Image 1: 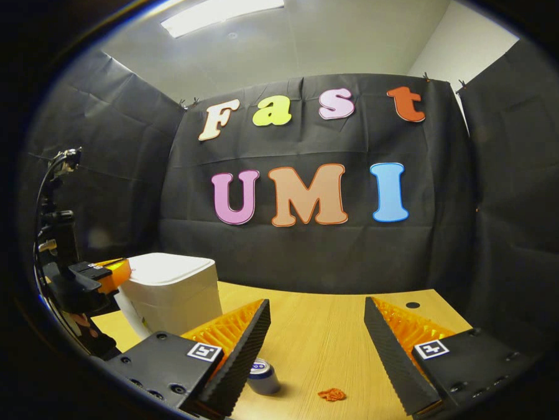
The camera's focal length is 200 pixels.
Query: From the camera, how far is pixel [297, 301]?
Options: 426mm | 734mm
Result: 734mm
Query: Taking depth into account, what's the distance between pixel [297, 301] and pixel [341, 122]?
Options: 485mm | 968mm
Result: 968mm
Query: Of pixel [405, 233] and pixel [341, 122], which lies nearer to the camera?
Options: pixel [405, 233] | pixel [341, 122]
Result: pixel [405, 233]
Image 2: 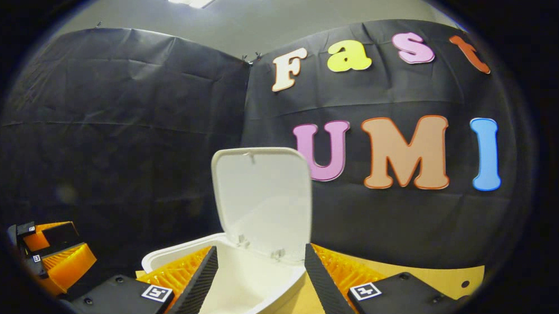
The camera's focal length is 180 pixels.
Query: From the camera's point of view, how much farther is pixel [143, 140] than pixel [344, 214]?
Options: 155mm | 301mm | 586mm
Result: 155mm
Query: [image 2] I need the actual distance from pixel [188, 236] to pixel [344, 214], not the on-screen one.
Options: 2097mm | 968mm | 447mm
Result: 968mm
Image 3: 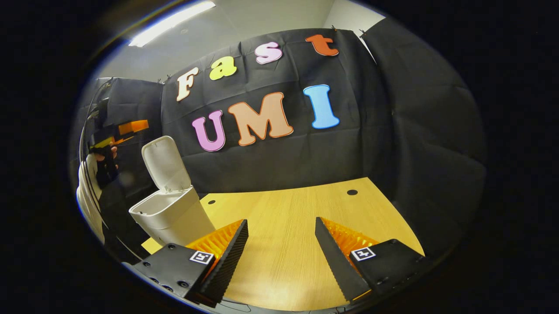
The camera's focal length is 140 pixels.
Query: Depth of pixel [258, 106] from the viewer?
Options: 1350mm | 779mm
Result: 779mm
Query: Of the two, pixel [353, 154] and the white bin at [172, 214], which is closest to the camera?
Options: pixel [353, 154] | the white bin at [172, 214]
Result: the white bin at [172, 214]
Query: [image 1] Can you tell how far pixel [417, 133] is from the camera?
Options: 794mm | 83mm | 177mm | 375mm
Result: 794mm
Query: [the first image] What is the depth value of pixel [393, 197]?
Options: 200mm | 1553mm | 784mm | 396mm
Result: 784mm
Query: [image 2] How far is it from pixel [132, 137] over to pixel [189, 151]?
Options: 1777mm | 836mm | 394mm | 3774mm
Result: 394mm
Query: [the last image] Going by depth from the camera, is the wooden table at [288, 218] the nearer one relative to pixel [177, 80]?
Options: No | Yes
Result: Yes
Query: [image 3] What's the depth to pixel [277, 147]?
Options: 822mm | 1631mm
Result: 822mm
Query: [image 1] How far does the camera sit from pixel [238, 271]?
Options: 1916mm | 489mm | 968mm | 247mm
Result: 968mm
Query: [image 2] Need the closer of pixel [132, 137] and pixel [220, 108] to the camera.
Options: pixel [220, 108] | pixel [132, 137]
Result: pixel [132, 137]
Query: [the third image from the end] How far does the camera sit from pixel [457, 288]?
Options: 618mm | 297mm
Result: 618mm
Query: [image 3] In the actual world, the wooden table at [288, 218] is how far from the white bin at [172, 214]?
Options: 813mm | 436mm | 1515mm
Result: 436mm
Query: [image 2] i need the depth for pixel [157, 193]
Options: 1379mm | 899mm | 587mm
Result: 899mm
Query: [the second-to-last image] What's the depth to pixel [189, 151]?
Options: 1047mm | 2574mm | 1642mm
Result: 1047mm
